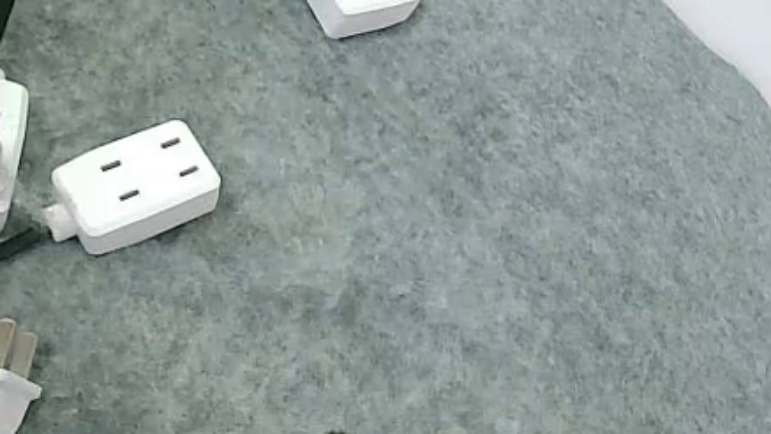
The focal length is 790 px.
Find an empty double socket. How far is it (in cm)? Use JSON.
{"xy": [136, 186], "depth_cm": 26.1}
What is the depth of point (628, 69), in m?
0.450
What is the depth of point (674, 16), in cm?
49.1
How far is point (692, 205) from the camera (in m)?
0.431
